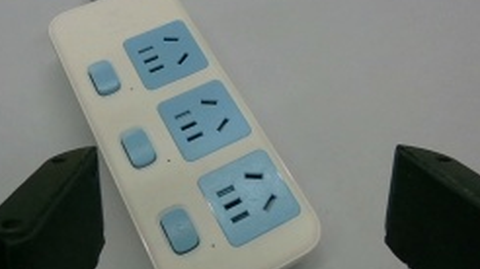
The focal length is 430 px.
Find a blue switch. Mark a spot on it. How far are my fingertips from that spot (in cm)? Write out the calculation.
Where the fingertips would meet: pixel (248, 170), depth ≈ 11.4 cm
Blue switch: pixel (176, 223), depth ≈ 17.5 cm
Ahead = object depth - fingertip depth = 17.5 - 11.4 = 6.1 cm
Right of the fingertips ≈ -2.5 cm
Down from the fingertips ≈ 2.6 cm
Straight-line distance = √(ahead² + right² + down²) = √(6.1² + (-2.5)² + 2.6²) = 7.1 cm
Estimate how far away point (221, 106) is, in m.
0.201
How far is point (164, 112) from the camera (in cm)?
19.9
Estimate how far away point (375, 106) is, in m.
0.241
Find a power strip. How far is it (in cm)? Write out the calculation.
Position in the image: (223, 215)
Edges: (115, 183), (253, 119)
Size in the image = √((253 - 115)² + (183 - 119)²) = 152 px
Actual size ≈ 6.9 cm
Depth = focal length · actual size / size in the image = 430 · 6.9 / 152 = 19.5 cm
